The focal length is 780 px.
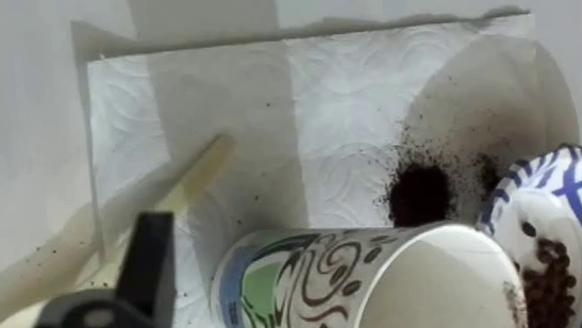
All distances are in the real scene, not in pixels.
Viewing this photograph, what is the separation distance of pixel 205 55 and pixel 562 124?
24.2 centimetres

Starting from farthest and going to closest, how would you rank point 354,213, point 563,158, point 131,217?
point 563,158 → point 354,213 → point 131,217

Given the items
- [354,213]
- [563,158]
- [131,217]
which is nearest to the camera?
[131,217]

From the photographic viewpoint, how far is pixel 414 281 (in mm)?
325

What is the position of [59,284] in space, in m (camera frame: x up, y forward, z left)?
(-0.049, 0.308, 0.094)

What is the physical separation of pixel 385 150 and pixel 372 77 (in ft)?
0.126

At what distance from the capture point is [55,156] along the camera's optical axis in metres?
0.305

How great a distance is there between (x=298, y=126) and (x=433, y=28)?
0.099 meters

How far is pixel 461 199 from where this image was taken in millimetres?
430

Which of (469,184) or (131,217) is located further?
(469,184)

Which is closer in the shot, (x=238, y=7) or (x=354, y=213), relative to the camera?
(x=238, y=7)

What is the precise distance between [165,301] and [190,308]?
213 mm

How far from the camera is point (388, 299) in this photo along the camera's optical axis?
13.24 inches

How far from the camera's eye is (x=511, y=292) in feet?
0.970

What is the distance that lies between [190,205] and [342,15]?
12.1 centimetres

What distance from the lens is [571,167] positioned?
0.437 meters

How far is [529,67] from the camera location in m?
0.458

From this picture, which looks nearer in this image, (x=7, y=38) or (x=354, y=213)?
(x=7, y=38)

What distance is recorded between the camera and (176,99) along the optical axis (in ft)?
1.090

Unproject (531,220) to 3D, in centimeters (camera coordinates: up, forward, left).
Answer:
(-3.3, 45.7, -13.6)

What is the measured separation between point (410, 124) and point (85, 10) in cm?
18.0

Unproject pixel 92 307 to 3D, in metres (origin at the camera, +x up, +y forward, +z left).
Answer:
(-0.022, 0.115, 0.030)

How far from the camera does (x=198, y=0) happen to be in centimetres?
33.8
